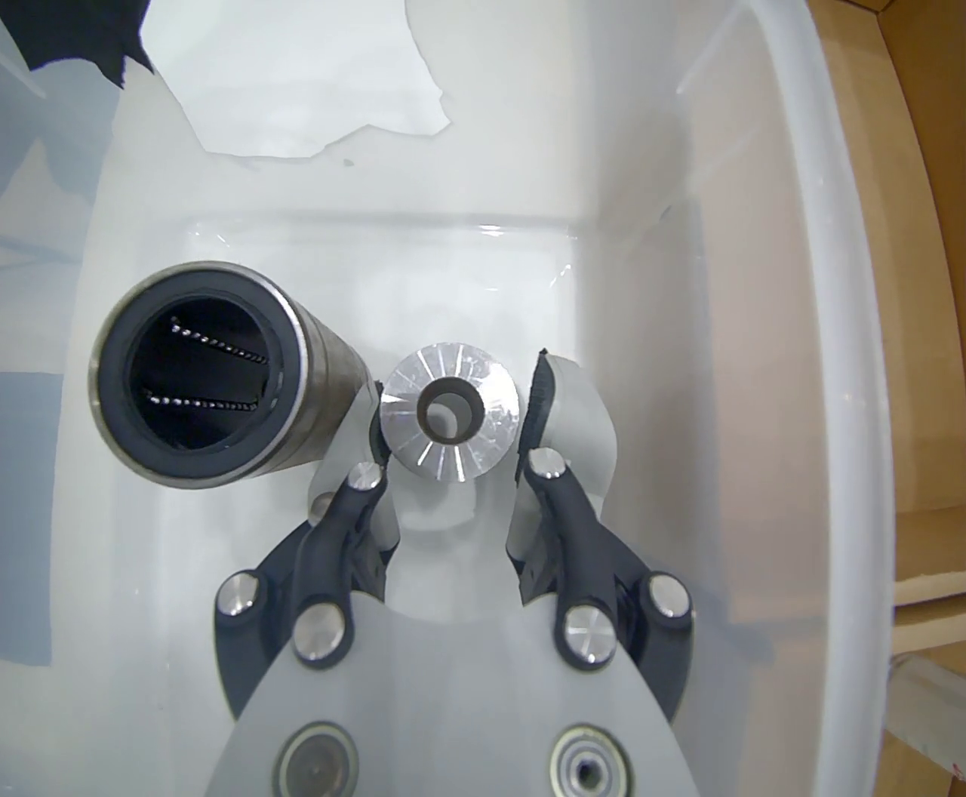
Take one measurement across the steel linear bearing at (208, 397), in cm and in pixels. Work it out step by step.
Real size: about 5.0 cm
Opposite edges: (155, 481), (278, 287)
Size in the image = sqrt((278 - 155)^2 + (481 - 287)^2) = 230 px
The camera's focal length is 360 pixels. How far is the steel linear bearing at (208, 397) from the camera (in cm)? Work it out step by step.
Depth = focal length * real size / size in the image = 360 * 5.0 / 230 = 7.8 cm
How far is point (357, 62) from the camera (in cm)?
8.9
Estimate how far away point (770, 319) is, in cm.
6.8
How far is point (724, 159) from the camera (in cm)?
7.9
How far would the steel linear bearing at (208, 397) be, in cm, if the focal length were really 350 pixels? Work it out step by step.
Depth = focal length * real size / size in the image = 350 * 5.0 / 230 = 7.6 cm
